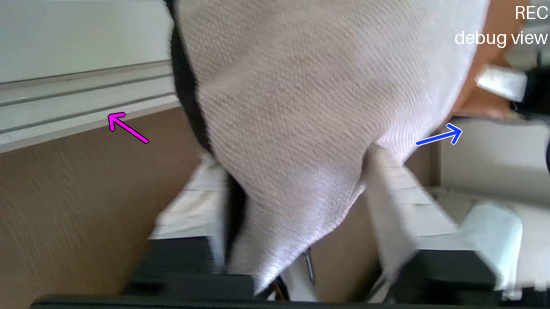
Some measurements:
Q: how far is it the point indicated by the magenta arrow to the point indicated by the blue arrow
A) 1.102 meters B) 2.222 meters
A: B
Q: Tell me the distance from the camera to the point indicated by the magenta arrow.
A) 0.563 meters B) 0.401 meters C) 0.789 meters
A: A
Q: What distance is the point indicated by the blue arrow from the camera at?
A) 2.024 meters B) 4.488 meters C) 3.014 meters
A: A
